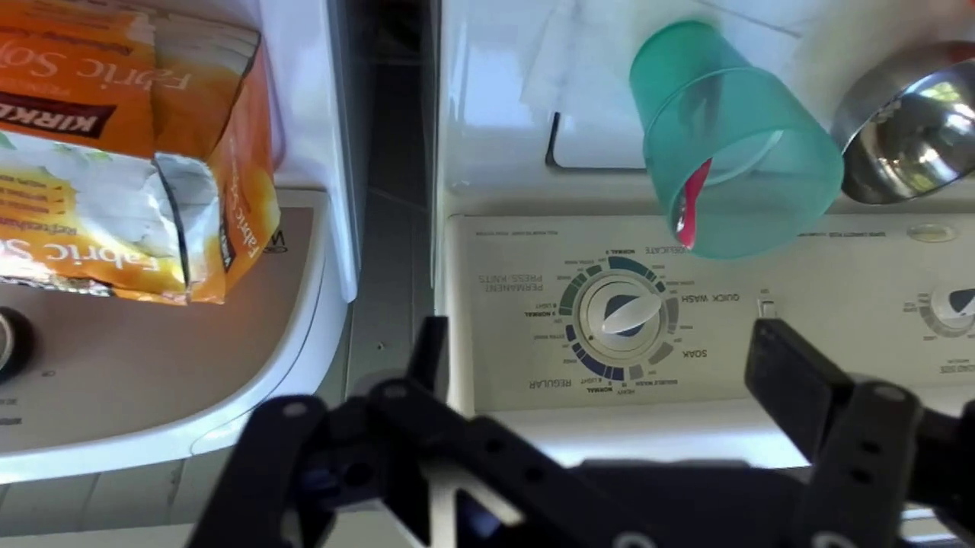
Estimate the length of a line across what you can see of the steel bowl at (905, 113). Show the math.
Physical span ≈ 10.2 cm
Opposite edges: (903, 52), (903, 201)
Apparent span = 201 - 52 = 149 px
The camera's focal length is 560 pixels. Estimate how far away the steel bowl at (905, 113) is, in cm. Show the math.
Depth = focal length × physical span / apparent span = 560 × 10.2 / 149 = 38.3 cm
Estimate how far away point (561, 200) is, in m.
0.457
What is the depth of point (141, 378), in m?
0.372
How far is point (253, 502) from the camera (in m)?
0.084
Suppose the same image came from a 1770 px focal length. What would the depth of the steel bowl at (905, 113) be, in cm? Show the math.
Depth = focal length × physical span / apparent span = 1770 × 10.2 / 149 = 121.2 cm
